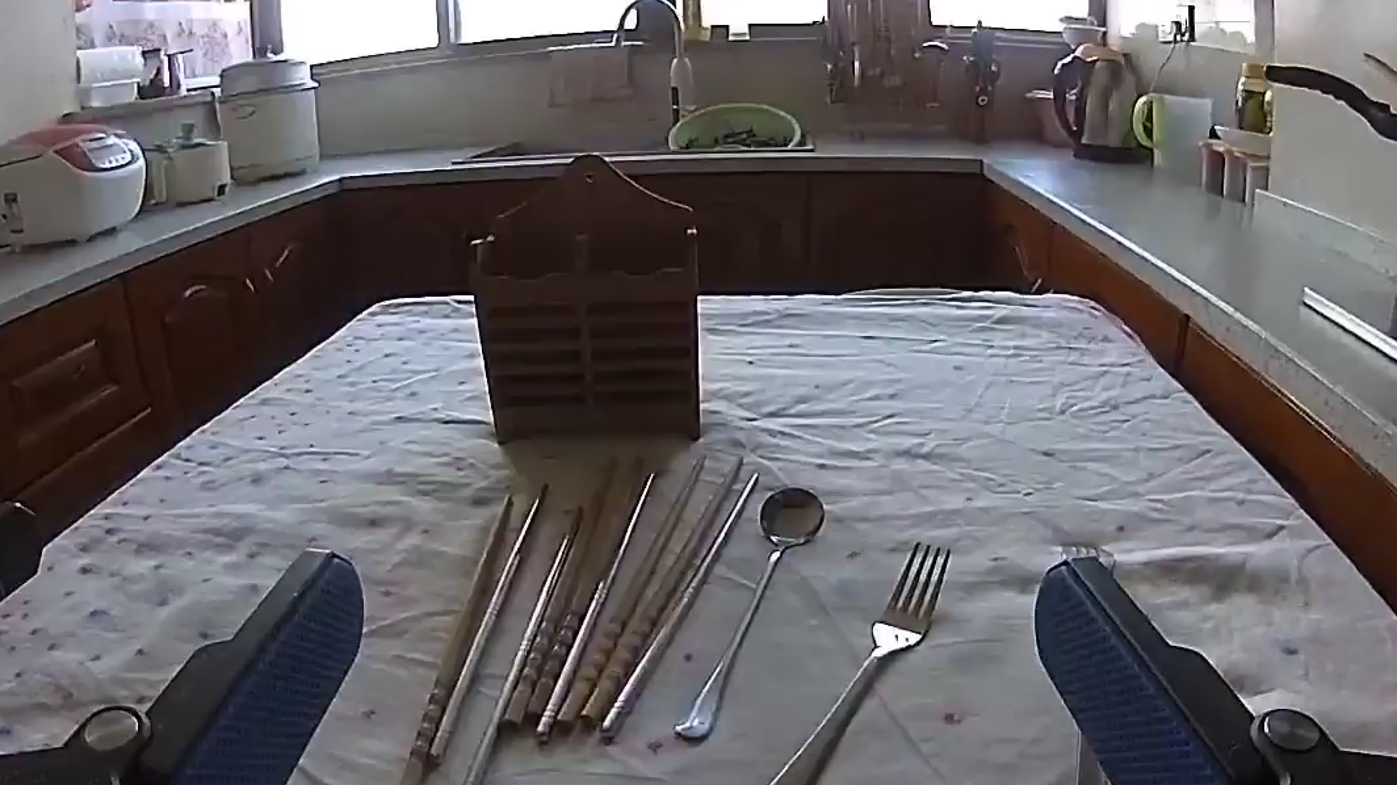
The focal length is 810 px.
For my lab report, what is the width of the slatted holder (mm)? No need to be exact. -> 143
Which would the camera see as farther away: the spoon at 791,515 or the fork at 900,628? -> spoon
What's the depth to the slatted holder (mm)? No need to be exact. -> 507
